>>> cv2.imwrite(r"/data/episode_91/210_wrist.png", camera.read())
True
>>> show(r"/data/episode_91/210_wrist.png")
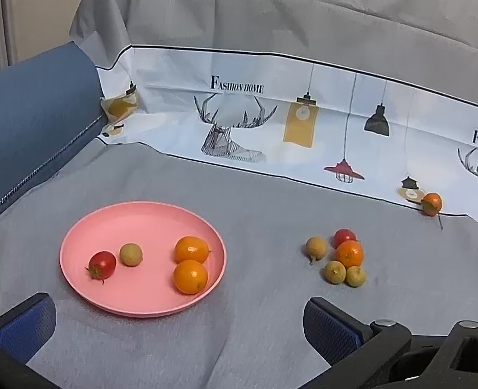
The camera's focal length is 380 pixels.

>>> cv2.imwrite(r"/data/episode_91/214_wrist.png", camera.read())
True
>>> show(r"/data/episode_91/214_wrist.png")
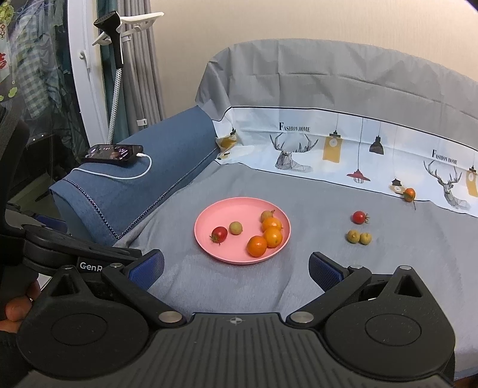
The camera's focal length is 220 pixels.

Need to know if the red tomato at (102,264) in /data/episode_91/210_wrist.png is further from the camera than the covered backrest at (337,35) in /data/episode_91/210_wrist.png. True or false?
false

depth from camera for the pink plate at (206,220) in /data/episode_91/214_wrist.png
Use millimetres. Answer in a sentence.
The camera is separated from the pink plate at (206,220) in /data/episode_91/214_wrist.png by 486 millimeters.

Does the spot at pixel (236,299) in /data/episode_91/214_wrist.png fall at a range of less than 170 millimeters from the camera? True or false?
false

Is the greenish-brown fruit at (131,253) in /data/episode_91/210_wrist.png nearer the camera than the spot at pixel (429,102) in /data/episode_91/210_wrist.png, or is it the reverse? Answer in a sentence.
Weighing the greenish-brown fruit at (131,253) in /data/episode_91/210_wrist.png against the spot at pixel (429,102) in /data/episode_91/210_wrist.png for camera distance, the nearer is the greenish-brown fruit at (131,253) in /data/episode_91/210_wrist.png.

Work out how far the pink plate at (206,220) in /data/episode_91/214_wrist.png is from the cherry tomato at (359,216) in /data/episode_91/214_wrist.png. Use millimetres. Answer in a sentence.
The distance separating the pink plate at (206,220) in /data/episode_91/214_wrist.png and the cherry tomato at (359,216) in /data/episode_91/214_wrist.png is roughly 348 millimeters.

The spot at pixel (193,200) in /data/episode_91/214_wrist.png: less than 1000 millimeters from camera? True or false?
true

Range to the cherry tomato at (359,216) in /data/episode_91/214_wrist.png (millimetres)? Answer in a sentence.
From the lens, the cherry tomato at (359,216) in /data/episode_91/214_wrist.png is about 458 millimeters away.

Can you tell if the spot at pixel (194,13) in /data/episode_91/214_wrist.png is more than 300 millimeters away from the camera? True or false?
true

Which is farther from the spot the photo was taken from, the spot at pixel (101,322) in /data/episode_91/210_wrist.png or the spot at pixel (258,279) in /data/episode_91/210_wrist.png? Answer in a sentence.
Ranking the spot at pixel (101,322) in /data/episode_91/210_wrist.png and the spot at pixel (258,279) in /data/episode_91/210_wrist.png by depth, the farther comes out as the spot at pixel (258,279) in /data/episode_91/210_wrist.png.

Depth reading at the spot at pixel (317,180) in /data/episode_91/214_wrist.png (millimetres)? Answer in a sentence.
As far as I can tell, the spot at pixel (317,180) in /data/episode_91/214_wrist.png is 629 millimeters from the camera.

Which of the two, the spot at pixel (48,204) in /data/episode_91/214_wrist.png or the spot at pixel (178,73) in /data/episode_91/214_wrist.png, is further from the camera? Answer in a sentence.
Between the spot at pixel (48,204) in /data/episode_91/214_wrist.png and the spot at pixel (178,73) in /data/episode_91/214_wrist.png, the object deeper in the scene is the spot at pixel (48,204) in /data/episode_91/214_wrist.png.

